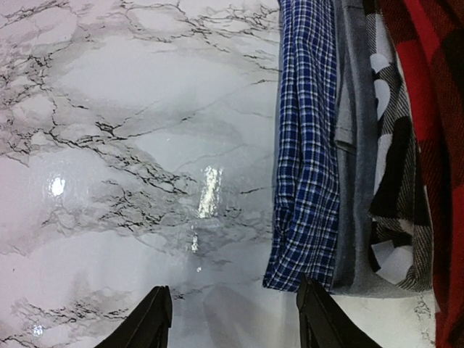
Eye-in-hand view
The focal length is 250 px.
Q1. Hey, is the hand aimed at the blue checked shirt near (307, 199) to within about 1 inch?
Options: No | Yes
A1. No

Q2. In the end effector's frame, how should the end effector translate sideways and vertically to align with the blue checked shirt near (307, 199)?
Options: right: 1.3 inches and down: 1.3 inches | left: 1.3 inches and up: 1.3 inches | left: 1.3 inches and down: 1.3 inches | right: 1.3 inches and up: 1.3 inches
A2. right: 1.3 inches and up: 1.3 inches

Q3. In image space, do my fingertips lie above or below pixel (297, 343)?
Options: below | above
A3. above

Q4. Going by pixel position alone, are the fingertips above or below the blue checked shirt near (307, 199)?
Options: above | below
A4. below

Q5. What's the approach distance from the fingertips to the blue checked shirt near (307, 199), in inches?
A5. 1.0 inches

